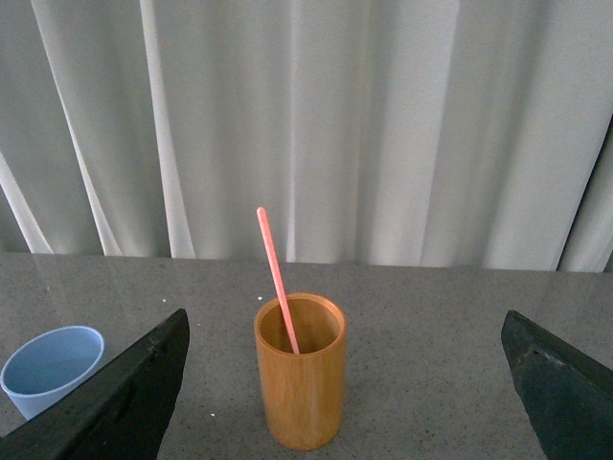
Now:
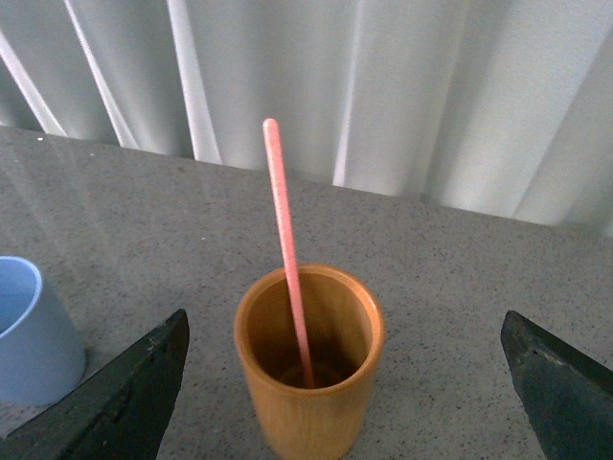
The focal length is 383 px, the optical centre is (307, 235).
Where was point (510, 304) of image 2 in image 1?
[428, 320]
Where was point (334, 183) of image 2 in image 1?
[288, 260]
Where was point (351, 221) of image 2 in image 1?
[306, 285]
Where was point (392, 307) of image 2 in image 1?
[348, 336]
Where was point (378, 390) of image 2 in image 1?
[349, 391]
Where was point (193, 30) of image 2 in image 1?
[177, 162]
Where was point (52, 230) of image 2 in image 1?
[59, 326]
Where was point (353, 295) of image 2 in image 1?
[323, 307]
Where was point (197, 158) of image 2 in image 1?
[174, 256]
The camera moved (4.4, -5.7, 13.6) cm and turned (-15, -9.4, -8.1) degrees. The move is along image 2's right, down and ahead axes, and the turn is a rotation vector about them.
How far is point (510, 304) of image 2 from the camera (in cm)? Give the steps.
In image 1: (428, 320)
Lens distortion: small
With the camera's turn undone = (428, 320) rotated by (15, 9.4, 8.1) degrees = (490, 242)
Disparity in y = 242 - 304 = -62 px
Pixels from centre = 242 - 235 = 7 px
Depth = (focal length · move down - pixels from centre · move ahead) / disparity = (383 · (-5.7) - 7 · 13.6) / (-62) = (-2183.1 - 95.2) / (-62) = -2278.3 / (-62) = 36.7 cm
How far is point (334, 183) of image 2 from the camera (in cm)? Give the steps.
In image 1: (288, 260)
Lens distortion: small
With the camera's turn undone = (288, 260) rotated by (15, 9.4, 8.1) degrees = (355, 160)
Disparity in y = 160 - 183 = -23 px
Pixels from centre = 160 - 235 = -75 px
Depth = (focal length · move down - pixels from centre · move ahead) / disparity = (383 · (-5.7) - (-75) · 13.6) / (-23) = (-2183.1 - (-1020)) / (-23) = -1163.1 / (-23) = 50.6 cm
